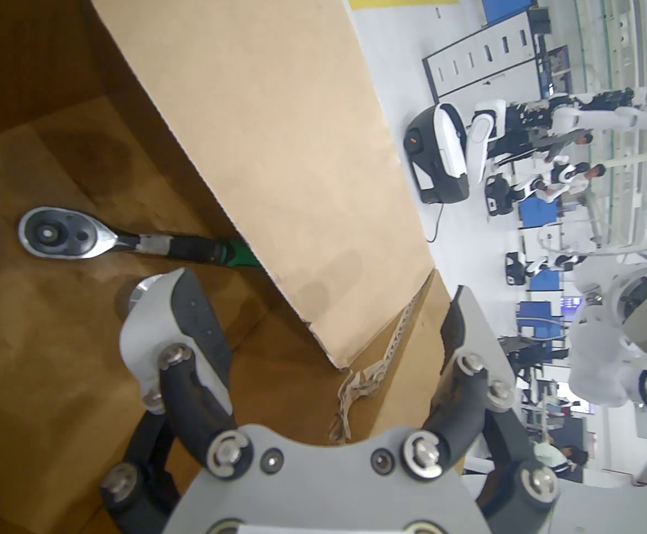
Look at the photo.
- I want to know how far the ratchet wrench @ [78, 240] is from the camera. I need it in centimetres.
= 15.7
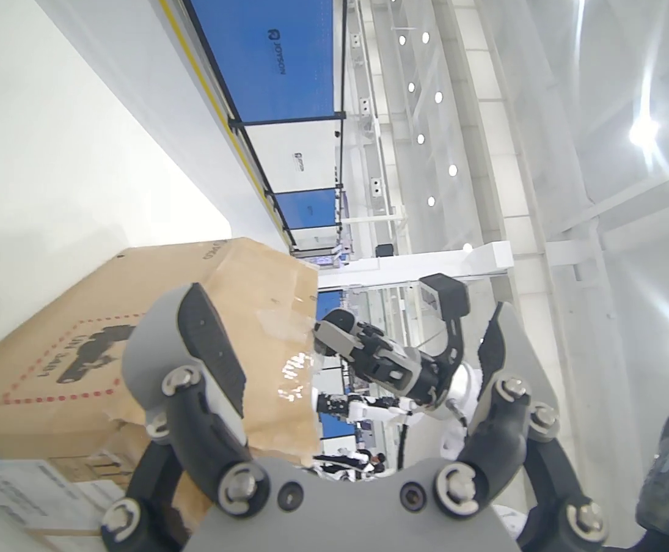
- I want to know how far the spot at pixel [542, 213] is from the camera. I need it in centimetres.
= 496.6
